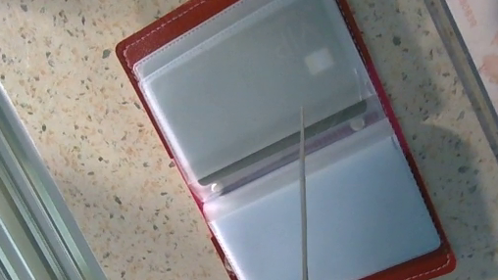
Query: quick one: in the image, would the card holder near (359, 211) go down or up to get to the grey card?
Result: up
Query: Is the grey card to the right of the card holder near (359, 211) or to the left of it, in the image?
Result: left
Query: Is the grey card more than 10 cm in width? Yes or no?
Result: No
